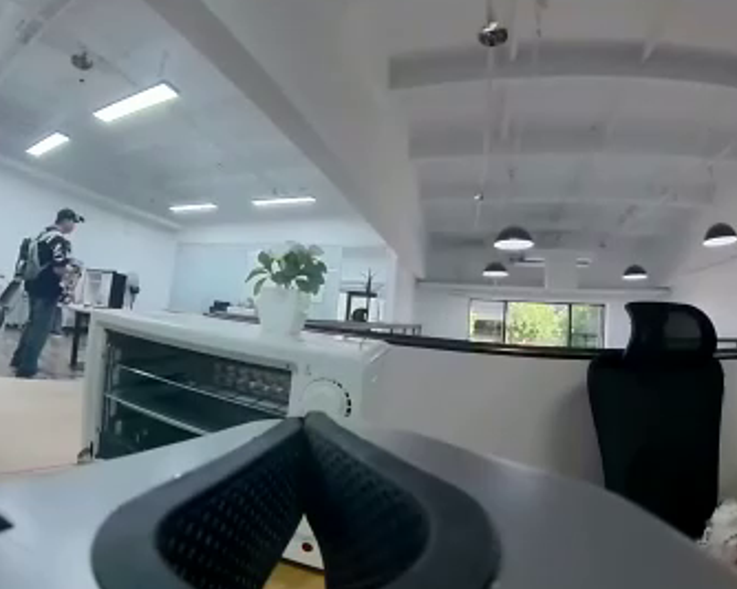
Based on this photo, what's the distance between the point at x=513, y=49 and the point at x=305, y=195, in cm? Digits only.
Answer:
386.9
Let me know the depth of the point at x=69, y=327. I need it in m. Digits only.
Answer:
2.813
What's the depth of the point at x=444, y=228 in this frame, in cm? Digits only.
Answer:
613.9
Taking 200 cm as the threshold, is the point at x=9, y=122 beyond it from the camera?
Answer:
yep
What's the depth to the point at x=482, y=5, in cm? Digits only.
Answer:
228.1
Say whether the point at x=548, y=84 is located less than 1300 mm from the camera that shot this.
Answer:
nope
